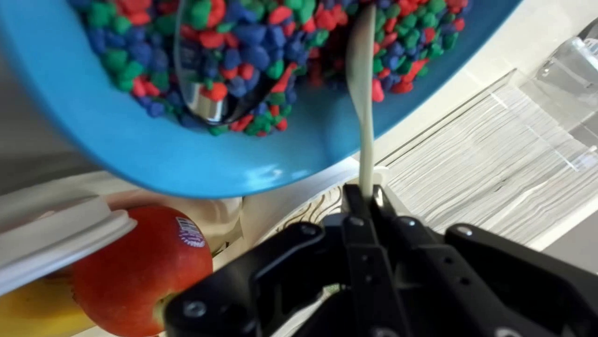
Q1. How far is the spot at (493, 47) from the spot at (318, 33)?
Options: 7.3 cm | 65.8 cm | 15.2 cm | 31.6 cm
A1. 31.6 cm

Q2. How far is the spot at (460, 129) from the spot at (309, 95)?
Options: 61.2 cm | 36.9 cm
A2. 36.9 cm

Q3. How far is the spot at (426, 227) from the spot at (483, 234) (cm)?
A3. 1.8 cm.

